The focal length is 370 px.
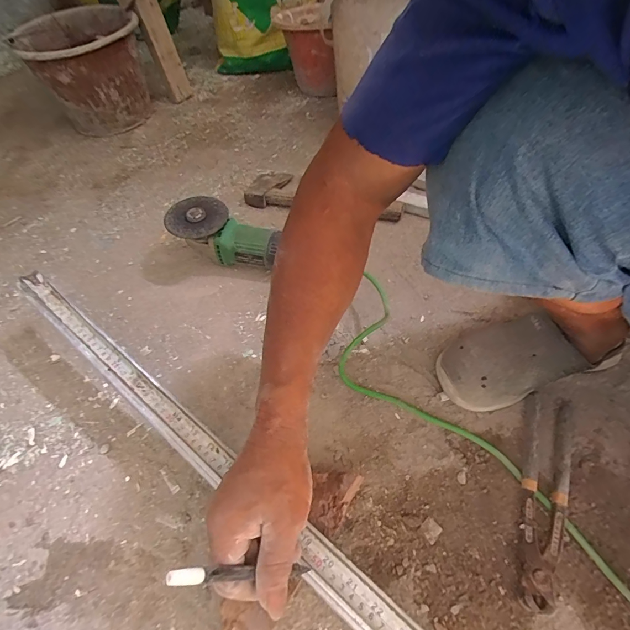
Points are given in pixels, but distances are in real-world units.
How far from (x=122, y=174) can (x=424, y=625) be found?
91.6 centimetres

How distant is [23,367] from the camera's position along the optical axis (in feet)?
1.70

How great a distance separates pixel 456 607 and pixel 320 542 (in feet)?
0.49

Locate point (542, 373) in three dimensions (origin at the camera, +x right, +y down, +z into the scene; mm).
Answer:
(261, 67, 428)

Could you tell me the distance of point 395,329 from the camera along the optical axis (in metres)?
0.53

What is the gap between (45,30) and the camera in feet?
2.51

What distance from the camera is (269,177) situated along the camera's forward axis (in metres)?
0.76

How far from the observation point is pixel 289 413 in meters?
0.29

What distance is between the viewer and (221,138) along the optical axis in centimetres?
88.9

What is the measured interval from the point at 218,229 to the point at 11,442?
38.6 cm

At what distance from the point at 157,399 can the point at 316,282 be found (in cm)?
22.9

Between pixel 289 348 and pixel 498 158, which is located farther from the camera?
pixel 289 348

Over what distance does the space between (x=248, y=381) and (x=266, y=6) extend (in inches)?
39.15

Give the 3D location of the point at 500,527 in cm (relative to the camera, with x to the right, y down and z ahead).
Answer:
(19.3, 22.2, 38.6)

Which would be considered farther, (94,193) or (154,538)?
(94,193)

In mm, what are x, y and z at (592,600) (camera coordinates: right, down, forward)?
(259, 268, 347)

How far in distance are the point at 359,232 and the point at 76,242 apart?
602 mm

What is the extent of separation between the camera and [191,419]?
385 mm

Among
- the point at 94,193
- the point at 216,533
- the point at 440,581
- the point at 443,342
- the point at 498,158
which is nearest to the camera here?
the point at 498,158

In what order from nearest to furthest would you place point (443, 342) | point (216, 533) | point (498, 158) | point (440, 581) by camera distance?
1. point (498, 158)
2. point (216, 533)
3. point (440, 581)
4. point (443, 342)

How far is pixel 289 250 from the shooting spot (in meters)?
0.30

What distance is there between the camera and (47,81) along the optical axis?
807 mm

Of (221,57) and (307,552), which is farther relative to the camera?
(221,57)
